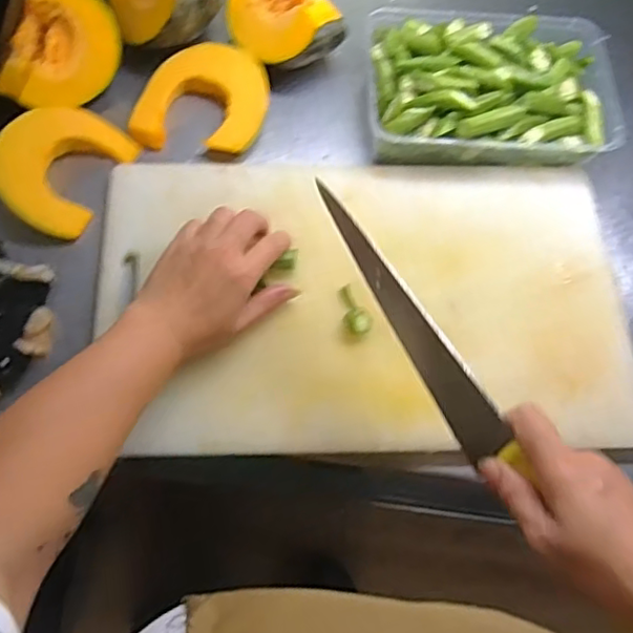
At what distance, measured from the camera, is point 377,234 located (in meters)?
0.55

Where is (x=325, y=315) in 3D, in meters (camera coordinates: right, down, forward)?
(0.007, -0.002, 0.529)

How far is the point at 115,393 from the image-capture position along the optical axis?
39.3 centimetres

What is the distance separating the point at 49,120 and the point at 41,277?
14.5cm

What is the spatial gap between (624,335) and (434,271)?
16.4 cm

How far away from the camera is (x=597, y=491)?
380mm

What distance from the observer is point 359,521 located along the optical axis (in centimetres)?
133.8

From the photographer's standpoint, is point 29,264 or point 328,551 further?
point 328,551

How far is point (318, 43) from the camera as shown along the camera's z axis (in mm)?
558

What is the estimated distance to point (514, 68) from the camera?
562 mm

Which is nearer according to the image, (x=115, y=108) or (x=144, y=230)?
(x=144, y=230)

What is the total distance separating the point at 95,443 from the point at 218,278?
6.04 inches

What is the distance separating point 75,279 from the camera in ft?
1.74

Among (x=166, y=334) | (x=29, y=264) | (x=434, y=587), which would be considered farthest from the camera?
(x=434, y=587)

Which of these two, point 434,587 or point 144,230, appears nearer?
point 144,230

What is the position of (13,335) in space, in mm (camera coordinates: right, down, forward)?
(-244, 15, 503)

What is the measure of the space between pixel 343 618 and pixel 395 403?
0.24m

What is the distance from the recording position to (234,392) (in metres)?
0.49

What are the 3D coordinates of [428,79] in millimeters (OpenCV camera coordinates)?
(98, -207, 541)

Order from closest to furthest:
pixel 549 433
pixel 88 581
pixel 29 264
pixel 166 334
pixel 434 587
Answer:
pixel 549 433 → pixel 166 334 → pixel 29 264 → pixel 88 581 → pixel 434 587

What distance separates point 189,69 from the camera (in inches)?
22.44

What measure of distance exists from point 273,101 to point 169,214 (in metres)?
0.16

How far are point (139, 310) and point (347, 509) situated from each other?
97.6 cm
